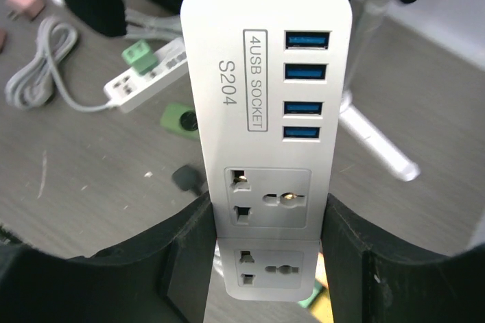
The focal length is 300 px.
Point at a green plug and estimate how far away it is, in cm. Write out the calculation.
Position in the image: (139, 57)
Edges: (129, 65), (152, 51)
Span in the image = sqrt((152 - 129)^2 + (65 - 51)^2) = 27 px
Physical span: about 4.2 cm
Depth = focal length * physical span / span in the image = 300 * 4.2 / 27 = 46.7 cm
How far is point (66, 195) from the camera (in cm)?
48.3
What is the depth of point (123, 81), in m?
0.50
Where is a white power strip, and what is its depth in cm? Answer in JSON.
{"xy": [266, 40], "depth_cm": 9.1}
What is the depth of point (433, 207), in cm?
50.0
